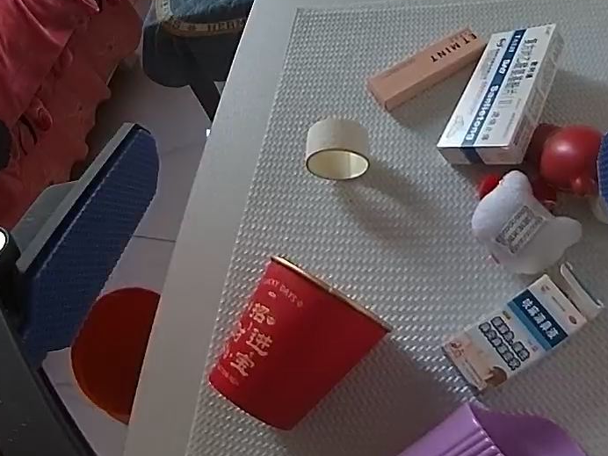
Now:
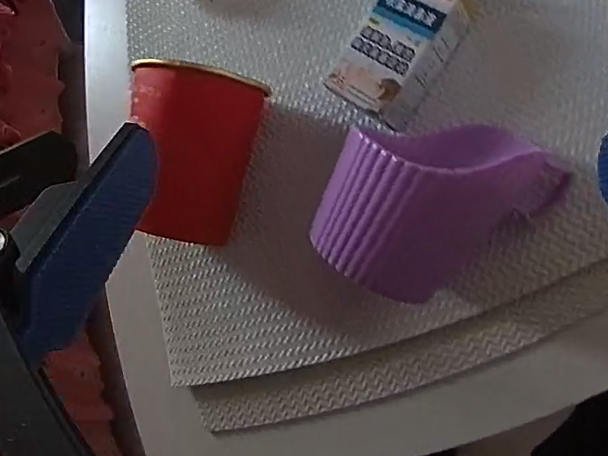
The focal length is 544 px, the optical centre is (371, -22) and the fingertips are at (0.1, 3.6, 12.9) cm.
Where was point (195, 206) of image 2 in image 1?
[278, 395]
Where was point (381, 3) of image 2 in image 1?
[517, 302]
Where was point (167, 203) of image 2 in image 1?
[252, 381]
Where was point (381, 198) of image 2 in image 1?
out of view
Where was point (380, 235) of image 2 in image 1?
out of view
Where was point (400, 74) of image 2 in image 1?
[510, 368]
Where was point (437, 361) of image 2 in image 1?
out of view
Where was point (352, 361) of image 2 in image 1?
out of view
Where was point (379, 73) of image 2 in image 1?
[493, 360]
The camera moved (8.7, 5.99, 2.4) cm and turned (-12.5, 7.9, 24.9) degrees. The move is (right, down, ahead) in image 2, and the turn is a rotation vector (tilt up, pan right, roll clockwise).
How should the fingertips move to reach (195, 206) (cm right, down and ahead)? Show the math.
Match in image 1: (278, 395)
Lens distortion: too large to triangulate
Depth ≈ 21.3 cm
Right of the camera ≈ -7.7 cm
Down from the camera ≈ 9.9 cm
Offset = (right, down, depth) - fingertips = (-7.7, 9.9, 21.3) - (0.1, 3.6, 12.9) = (-7.8, 6.3, 8.4) cm
If I closed now, would that point be between the fingertips? no
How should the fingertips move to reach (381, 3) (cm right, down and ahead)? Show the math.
Match in image 1: (517, 302)
Lens distortion: too large to triangulate
Depth ≈ 24.8 cm
Right of the camera = (x - centre x) * depth / focal length = (381 - 371) * 24.8 / 544 = 0.5 cm
Down from the camera = (y - centre y) * depth / focal length = (3 - (-22)) * 24.8 / 544 = 1.1 cm
Offset = (right, down, depth) - fingertips = (0.5, 1.1, 24.8) - (0.1, 3.6, 12.9) = (0.4, -2.5, 11.9) cm
If I closed now, would that point be between the fingertips? no
